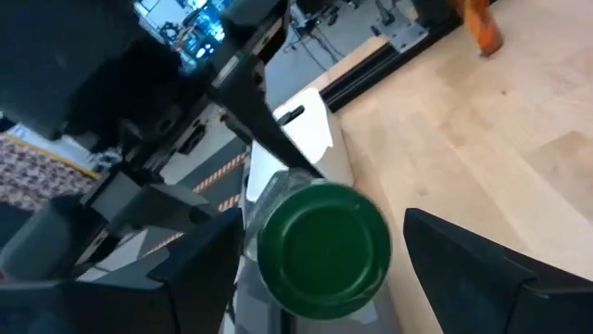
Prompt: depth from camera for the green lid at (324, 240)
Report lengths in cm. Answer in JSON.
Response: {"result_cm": 9.1}

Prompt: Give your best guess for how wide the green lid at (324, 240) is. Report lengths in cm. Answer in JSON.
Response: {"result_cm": 4.1}

